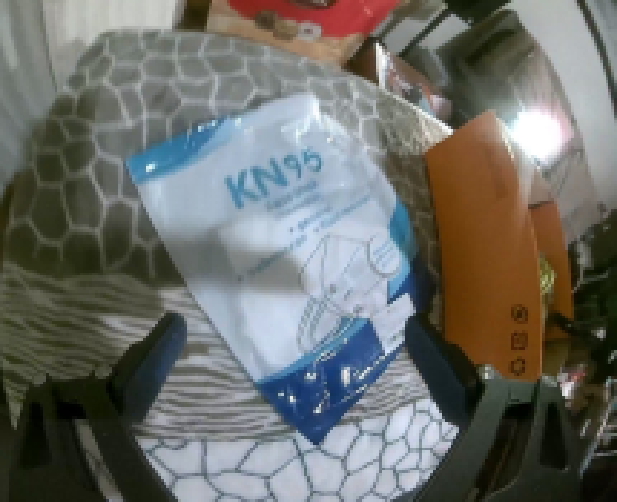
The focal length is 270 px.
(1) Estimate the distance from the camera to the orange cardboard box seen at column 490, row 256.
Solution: In this image, the depth of the orange cardboard box seen at column 490, row 256 is roughly 6.9 in.
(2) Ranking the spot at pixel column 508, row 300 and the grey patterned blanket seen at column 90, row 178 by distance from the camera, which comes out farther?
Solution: Looking at the spot at pixel column 508, row 300 and the grey patterned blanket seen at column 90, row 178, the one further back is the spot at pixel column 508, row 300.
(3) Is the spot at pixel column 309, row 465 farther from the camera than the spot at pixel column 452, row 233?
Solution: No
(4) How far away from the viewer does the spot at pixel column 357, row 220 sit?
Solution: The z-distance from the camera to the spot at pixel column 357, row 220 is 7.2 in.
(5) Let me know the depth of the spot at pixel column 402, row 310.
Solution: The spot at pixel column 402, row 310 appears at a camera distance of 7.0 in.
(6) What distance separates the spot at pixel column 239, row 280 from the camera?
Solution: In this image, the depth of the spot at pixel column 239, row 280 is roughly 5.7 in.
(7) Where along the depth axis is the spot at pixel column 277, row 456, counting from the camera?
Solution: The spot at pixel column 277, row 456 sits 5.1 in from the camera.
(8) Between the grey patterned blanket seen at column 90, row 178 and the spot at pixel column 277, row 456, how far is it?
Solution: Measured in 3D, the distance from the spot at pixel column 277, row 456 to the grey patterned blanket seen at column 90, row 178 is 8.1 in.
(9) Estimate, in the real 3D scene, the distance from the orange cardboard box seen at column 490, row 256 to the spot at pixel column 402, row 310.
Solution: The actual distance between the orange cardboard box seen at column 490, row 256 and the spot at pixel column 402, row 310 is close to 3.4 in.
